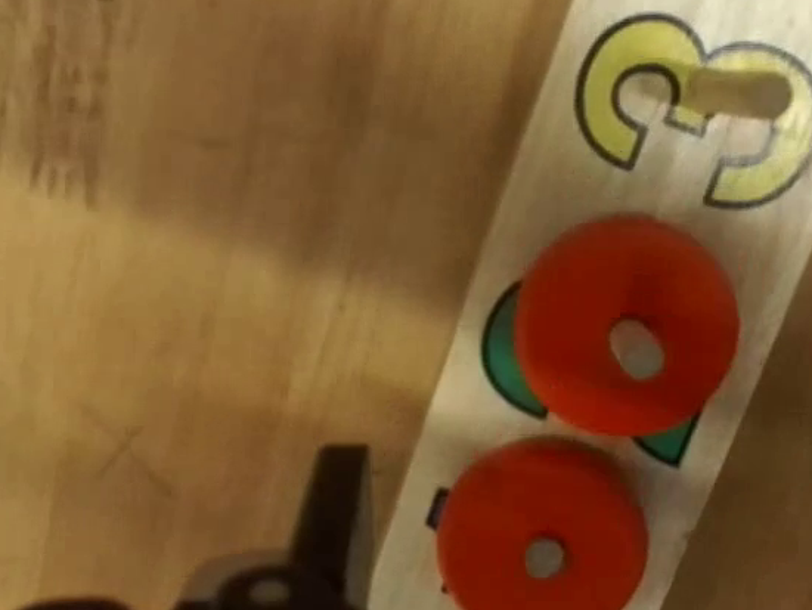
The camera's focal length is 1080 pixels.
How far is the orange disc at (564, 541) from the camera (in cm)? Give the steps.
Physical span ≈ 3.7 cm
Edges: (437, 541), (647, 541)
Span in the image = 647 - 437 = 210 px
Depth = focal length × physical span / span in the image = 1080 × 3.7 / 210 = 19.0 cm
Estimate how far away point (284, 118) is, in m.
0.19
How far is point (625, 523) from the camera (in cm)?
18.8
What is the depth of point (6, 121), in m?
0.19
